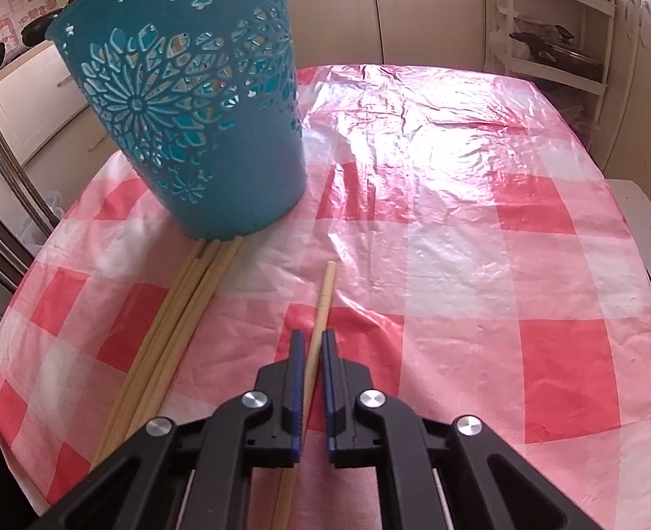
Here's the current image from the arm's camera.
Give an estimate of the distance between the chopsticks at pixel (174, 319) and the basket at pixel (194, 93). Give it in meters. I'd say 0.111 meters.
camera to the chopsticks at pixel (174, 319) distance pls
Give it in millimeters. Around 147 millimeters.
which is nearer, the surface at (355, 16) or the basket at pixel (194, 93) Should be the basket at pixel (194, 93).
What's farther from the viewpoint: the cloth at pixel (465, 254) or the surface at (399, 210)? The surface at (399, 210) is farther.
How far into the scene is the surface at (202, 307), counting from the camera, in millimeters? 151 millimeters.
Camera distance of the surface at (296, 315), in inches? Depth: 5.5 inches.
